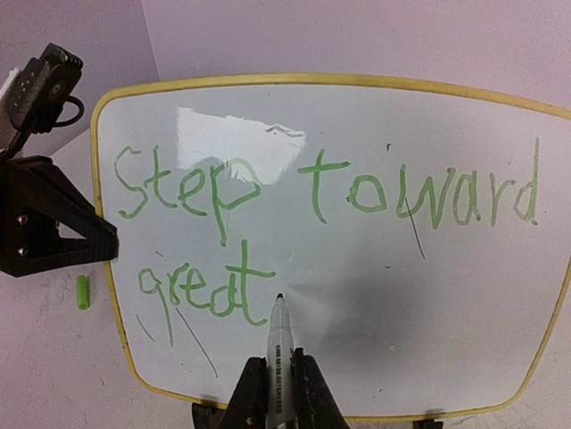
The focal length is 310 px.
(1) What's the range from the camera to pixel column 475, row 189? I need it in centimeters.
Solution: 13.0 cm
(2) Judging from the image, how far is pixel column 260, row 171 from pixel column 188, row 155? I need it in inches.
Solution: 1.5 in
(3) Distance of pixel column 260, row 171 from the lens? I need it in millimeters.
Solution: 145 mm
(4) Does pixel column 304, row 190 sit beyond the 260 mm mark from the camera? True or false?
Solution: false
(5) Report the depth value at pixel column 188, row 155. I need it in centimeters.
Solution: 14.9 cm
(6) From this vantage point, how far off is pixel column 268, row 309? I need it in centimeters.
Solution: 16.3 cm
